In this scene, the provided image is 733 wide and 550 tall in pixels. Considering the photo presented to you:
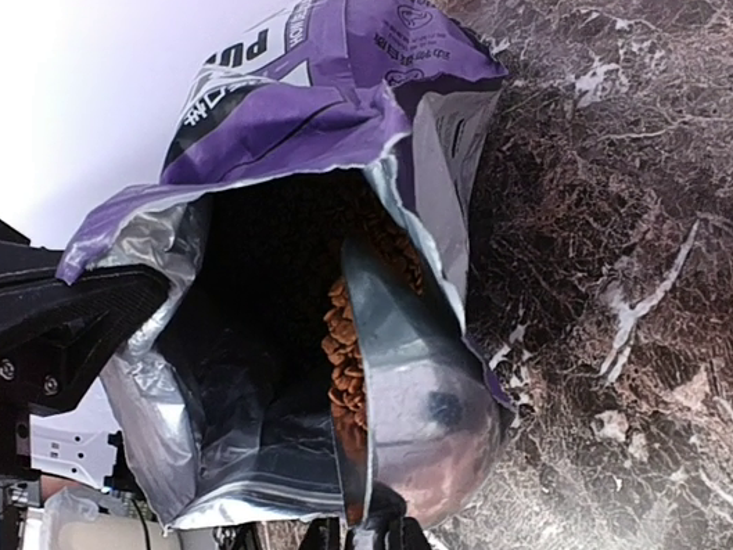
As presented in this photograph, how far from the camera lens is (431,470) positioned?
9.9 centimetres

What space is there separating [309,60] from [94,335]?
0.129 meters

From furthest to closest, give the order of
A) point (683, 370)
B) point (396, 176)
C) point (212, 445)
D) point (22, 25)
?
1. point (22, 25)
2. point (212, 445)
3. point (683, 370)
4. point (396, 176)

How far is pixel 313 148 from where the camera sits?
0.112 m

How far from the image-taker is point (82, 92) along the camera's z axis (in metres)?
0.484

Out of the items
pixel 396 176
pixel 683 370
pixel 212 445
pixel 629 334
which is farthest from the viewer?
pixel 212 445

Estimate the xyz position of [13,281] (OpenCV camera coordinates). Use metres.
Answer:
(-0.108, 0.001, 0.117)

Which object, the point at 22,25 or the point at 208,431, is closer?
the point at 208,431

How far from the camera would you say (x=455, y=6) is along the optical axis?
1.097ft

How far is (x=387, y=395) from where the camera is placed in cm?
10.2

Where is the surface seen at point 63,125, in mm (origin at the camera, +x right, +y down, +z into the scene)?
(-377, -191, 491)

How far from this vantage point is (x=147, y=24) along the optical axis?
48.1cm

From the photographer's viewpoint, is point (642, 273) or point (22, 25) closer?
point (642, 273)

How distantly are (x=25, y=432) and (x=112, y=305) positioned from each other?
0.253ft

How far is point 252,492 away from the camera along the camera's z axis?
159 mm

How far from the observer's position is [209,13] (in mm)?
503

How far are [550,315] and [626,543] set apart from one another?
103 millimetres

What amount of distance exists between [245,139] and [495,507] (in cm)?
18.6

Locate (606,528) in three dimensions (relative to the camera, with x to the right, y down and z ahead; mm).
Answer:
(91, 95, 146)

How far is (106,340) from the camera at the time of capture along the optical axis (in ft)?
0.461

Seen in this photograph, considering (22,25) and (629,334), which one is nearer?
(629,334)

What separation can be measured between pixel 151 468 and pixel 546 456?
167mm

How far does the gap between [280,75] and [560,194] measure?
137mm
